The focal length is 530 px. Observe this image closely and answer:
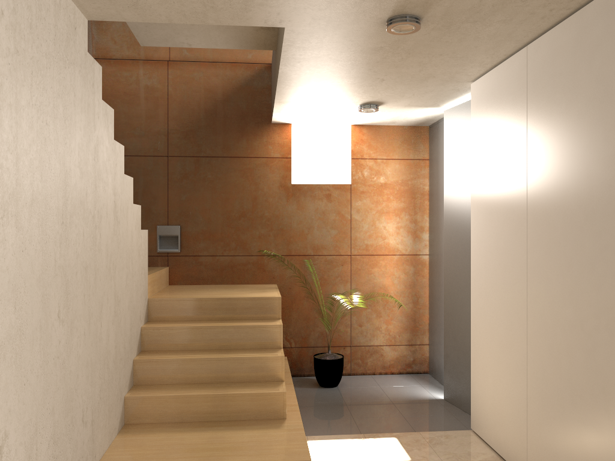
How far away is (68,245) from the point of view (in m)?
2.43

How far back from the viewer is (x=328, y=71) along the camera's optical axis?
3558 millimetres

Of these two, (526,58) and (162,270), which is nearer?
(526,58)

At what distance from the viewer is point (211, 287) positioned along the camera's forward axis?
5017mm

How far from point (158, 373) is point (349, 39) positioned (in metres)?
2.53

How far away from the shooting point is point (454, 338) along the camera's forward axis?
14.6ft

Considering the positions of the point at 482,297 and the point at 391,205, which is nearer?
the point at 482,297

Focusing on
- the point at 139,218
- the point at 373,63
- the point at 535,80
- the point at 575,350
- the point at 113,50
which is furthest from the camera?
the point at 113,50

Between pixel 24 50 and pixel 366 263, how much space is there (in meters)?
3.91

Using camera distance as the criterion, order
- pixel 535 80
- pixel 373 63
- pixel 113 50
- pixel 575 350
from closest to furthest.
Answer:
pixel 575 350 < pixel 535 80 < pixel 373 63 < pixel 113 50

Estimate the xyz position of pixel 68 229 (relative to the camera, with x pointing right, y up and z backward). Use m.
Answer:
(-1.09, 0.00, -2.42)

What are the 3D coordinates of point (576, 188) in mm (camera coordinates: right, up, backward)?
(1292, 203, -2554)

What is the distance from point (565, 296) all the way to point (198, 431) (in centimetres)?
227

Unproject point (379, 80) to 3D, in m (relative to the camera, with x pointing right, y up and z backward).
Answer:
(0.51, 1.07, -3.79)

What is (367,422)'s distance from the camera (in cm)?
406

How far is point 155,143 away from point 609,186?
4051mm

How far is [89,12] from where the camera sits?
2606mm

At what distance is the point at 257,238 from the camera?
5269 millimetres

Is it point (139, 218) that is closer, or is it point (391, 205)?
point (139, 218)

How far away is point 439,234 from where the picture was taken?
5.10m

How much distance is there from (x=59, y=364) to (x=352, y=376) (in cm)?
351

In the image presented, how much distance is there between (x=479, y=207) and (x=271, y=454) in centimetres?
210

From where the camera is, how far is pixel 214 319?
4.24m
